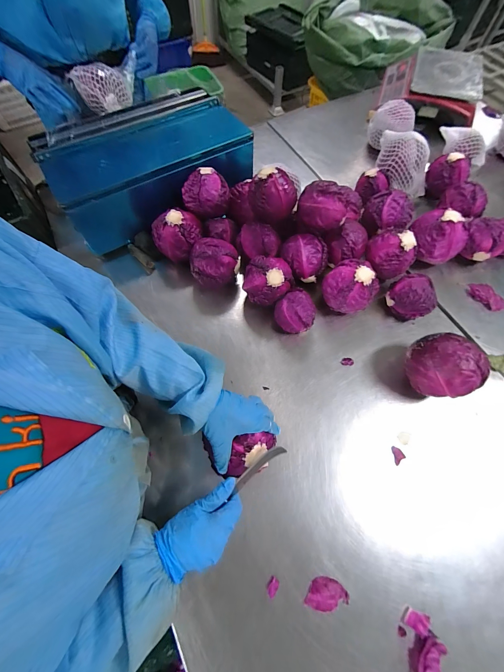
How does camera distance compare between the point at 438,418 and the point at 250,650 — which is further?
the point at 438,418

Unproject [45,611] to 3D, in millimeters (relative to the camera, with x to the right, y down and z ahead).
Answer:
(-153, 204, 198)

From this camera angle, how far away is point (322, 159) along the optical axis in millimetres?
936

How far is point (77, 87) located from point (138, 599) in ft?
3.672

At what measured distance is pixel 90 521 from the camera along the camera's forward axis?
245 millimetres

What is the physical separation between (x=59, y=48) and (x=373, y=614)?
1417 millimetres

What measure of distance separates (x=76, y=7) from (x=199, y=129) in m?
0.389

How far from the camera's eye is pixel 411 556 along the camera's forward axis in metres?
0.475

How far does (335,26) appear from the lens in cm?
122.7

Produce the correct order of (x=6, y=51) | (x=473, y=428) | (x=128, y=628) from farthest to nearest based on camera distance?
1. (x=6, y=51)
2. (x=473, y=428)
3. (x=128, y=628)

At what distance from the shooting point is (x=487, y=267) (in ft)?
2.448

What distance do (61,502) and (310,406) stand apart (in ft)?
1.493

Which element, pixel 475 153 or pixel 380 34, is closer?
pixel 475 153

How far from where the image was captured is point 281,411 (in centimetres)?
57.2

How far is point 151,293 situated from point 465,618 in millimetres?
874

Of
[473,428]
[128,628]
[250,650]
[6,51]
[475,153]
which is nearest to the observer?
[128,628]

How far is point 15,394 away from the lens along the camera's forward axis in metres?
0.207

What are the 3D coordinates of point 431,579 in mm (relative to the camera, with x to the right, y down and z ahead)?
(309, 419, 462)

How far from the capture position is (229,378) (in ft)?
1.933

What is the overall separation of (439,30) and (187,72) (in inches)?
70.24

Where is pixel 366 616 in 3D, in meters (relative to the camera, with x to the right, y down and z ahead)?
(0.186, 0.456, 0.436)

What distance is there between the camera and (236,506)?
394 mm

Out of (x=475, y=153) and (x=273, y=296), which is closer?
(x=273, y=296)
